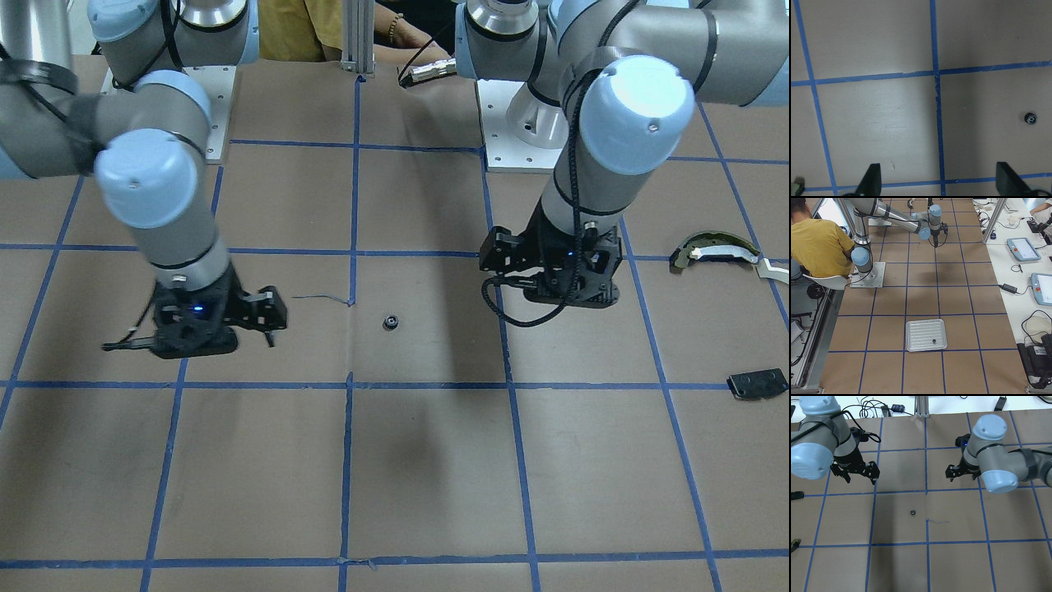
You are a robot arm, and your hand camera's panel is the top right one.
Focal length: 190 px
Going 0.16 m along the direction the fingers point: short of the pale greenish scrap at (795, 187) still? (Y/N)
Y.
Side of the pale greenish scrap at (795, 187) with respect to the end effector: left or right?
Left.
